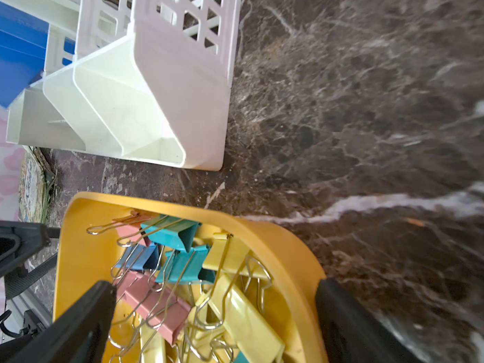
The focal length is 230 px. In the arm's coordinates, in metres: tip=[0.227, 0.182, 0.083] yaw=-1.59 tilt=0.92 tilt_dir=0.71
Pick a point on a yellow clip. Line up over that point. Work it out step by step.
Yellow clip: pixel (260, 344)
Going straight down, the gripper lands at: (287, 262)
Error right in the picture ~ -0.006 m
Error up in the picture ~ -0.038 m
Picture right, in the arm's axes = (cos(yaw), sin(yaw)) = (cos(-1.59), sin(-1.59)) = (-0.019, -1.000)
Picture up, in the arm's axes = (-sin(yaw), cos(yaw)) = (1.000, -0.019)
Move = error right * picture right + error up * picture up = -0.006 * (-0.019, -1.000) + (-0.038) * (1.000, -0.019) = (-0.038, 0.007) m
New position = tip + move = (0.227, 0.182) + (-0.038, 0.007) = (0.189, 0.189) m
Length of the move = sqrt((-0.038)**2 + 0.007**2) = 0.039 m
Lined up already (within 0.02 m)? 0.039 >= 0.02, so no
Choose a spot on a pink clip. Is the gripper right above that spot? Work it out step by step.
Pink clip: pixel (169, 330)
Going straight down, the gripper lands at: (287, 262)
Error right in the picture ~ -0.080 m
Error up in the picture ~ -0.052 m
Picture right, in the arm's axes = (cos(yaw), sin(yaw)) = (cos(-1.59), sin(-1.59)) = (-0.019, -1.000)
Picture up, in the arm's axes = (-sin(yaw), cos(yaw)) = (1.000, -0.019)
Move = error right * picture right + error up * picture up = -0.080 * (-0.019, -1.000) + (-0.052) * (1.000, -0.019) = (-0.050, 0.081) m
New position = tip + move = (0.227, 0.182) + (-0.050, 0.081) = (0.177, 0.263) m
Length of the move = sqrt((-0.050)**2 + 0.081**2) = 0.095 m
Lined up (within 0.02 m)? 0.095 >= 0.02, so no
